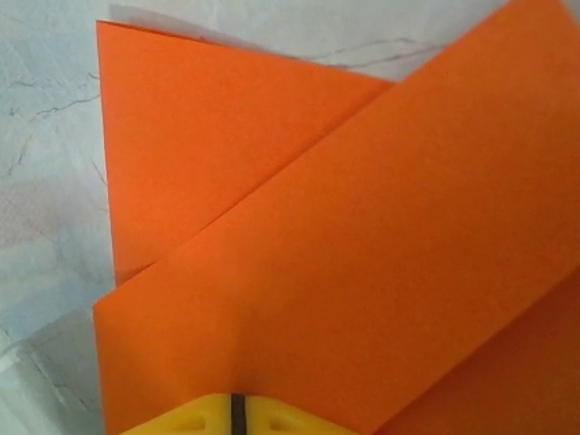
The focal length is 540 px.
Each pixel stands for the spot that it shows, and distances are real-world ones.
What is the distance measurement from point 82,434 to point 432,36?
150 mm

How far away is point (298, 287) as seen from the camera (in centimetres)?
7.6

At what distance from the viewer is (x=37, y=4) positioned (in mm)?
99

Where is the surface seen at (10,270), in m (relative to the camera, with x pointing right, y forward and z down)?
(-0.084, 0.154, 0.016)

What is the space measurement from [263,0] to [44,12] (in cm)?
5.6

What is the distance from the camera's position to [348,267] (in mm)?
70

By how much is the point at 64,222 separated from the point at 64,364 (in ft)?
0.166

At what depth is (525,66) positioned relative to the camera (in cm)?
5.0

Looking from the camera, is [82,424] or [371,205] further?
[82,424]

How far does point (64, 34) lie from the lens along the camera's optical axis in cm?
9.6

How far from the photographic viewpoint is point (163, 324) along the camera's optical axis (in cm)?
10.1

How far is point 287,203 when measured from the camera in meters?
0.072

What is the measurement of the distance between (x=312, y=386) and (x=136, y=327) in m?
0.045

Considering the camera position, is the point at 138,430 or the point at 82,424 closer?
the point at 138,430

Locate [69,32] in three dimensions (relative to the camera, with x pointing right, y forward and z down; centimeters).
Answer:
(-4.1, 9.5, -3.4)

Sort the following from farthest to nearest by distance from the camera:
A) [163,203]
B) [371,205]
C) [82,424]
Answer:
[82,424] → [163,203] → [371,205]

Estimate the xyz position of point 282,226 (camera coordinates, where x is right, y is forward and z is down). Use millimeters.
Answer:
(-1, 74, 1)

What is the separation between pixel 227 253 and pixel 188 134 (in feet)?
0.063

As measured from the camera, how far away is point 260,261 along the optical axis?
7.9cm

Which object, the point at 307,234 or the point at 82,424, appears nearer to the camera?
the point at 307,234

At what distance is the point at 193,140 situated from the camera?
0.080 metres

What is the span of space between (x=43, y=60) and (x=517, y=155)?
9.2cm

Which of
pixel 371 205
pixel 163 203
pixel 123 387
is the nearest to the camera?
pixel 371 205
